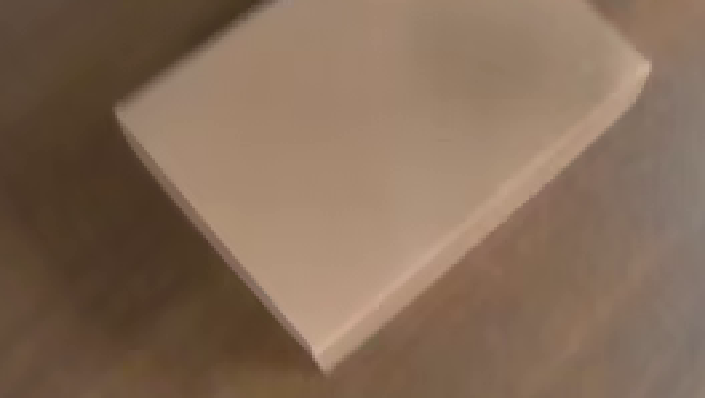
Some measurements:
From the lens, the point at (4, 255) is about 47 centimeters away.
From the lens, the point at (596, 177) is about 47 centimeters away.
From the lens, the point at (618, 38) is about 38 centimeters away.
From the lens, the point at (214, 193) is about 37 centimeters away.
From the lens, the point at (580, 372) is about 44 centimeters away.
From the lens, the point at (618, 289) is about 45 centimeters away.
